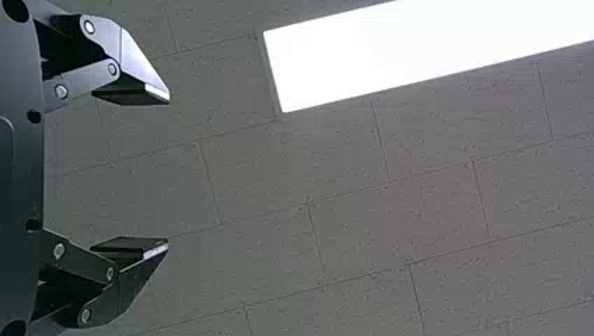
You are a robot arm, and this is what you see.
**Question:** Where along the depth axis is the bright rectangular ceiling light seen at [420, 53], counting from the camera?
[1] 8.4 inches
[2] 23.7 inches
[3] 14.1 inches
[4] 39.8 inches
**Answer:** [4] 39.8 inches

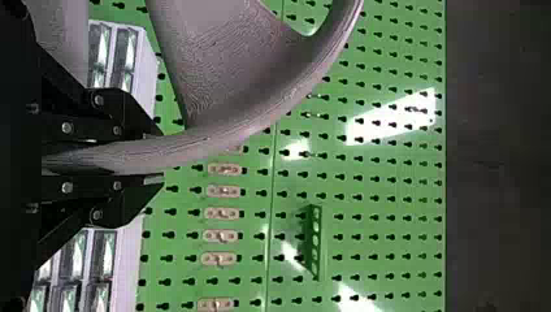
**Question:** Where along the depth axis is point [133, 299], counting from the camera?
[1] 120.6 inches
[2] 38.2 inches
[3] 67.9 inches
[4] 21.5 inches
**Answer:** [4] 21.5 inches

